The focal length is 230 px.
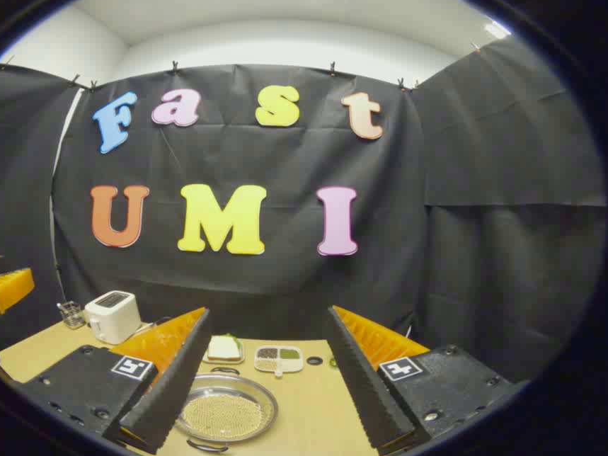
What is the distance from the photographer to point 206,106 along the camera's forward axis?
85.5cm

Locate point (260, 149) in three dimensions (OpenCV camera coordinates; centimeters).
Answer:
(-17.5, -37.2, 89.0)

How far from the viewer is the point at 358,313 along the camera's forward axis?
93.9cm

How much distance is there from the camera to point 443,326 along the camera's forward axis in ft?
2.537

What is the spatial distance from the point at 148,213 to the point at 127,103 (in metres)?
0.651

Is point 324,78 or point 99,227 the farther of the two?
point 324,78

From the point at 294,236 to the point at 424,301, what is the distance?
707 millimetres

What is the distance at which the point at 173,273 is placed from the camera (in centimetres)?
80.8

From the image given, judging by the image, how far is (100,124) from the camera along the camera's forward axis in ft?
1.990

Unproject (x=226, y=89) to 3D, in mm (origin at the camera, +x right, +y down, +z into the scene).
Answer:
(-343, -766, 869)

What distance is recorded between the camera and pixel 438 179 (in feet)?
2.948

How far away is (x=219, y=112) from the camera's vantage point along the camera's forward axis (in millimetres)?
866

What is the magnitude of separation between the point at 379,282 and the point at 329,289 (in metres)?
0.228

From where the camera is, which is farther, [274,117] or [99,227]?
[274,117]

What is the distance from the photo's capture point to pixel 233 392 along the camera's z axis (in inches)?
17.35

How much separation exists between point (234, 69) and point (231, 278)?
3.841ft

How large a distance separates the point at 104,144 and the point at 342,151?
106.2 cm

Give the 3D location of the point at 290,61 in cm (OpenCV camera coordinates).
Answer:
(-2.3, -101.4, 91.7)

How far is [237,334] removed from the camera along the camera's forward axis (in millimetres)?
856

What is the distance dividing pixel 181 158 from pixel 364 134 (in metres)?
0.824
